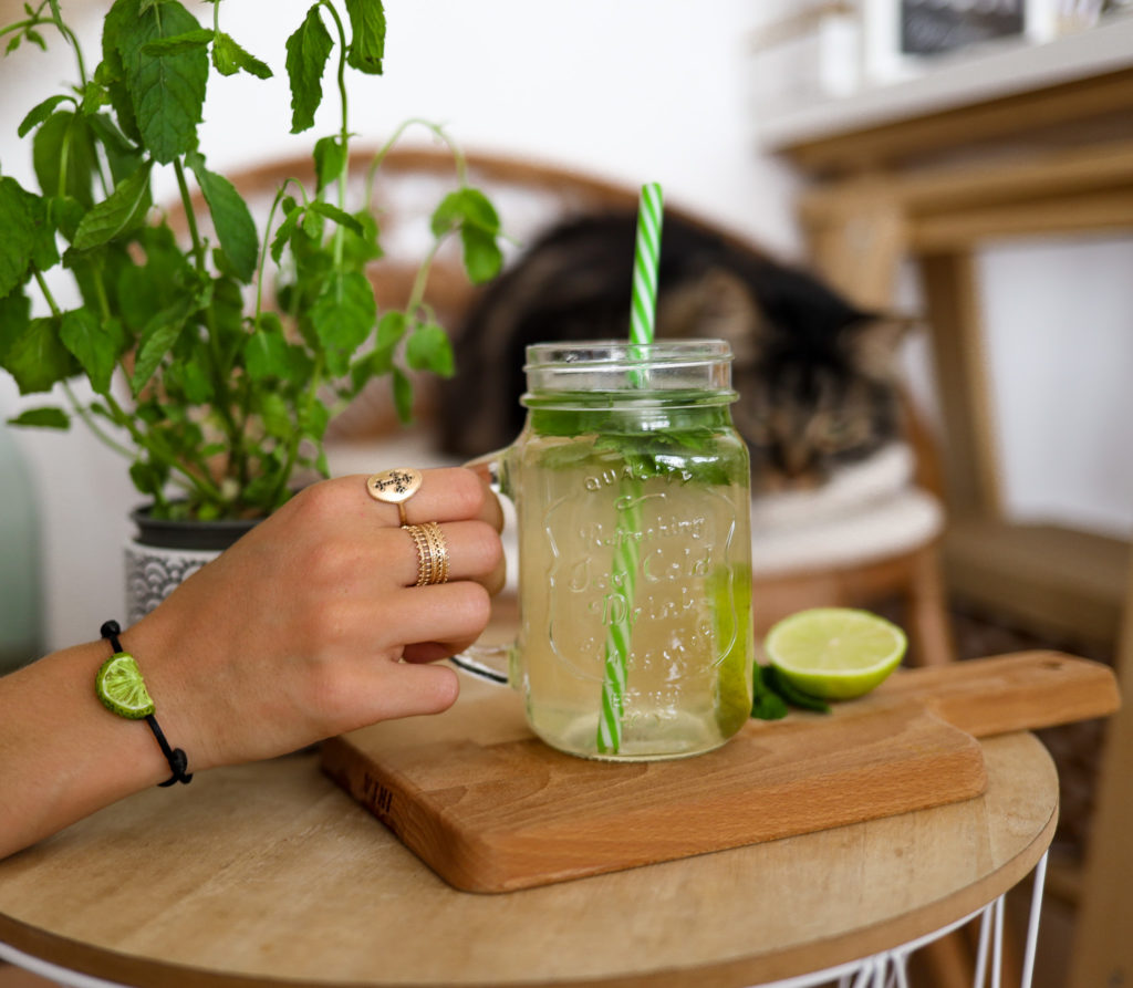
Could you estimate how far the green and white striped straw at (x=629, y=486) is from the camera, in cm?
54.0
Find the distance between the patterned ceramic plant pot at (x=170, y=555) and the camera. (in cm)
60.8
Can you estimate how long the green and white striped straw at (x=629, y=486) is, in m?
0.188
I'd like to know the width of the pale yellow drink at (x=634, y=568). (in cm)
7.4
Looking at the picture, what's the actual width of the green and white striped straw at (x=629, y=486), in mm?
6
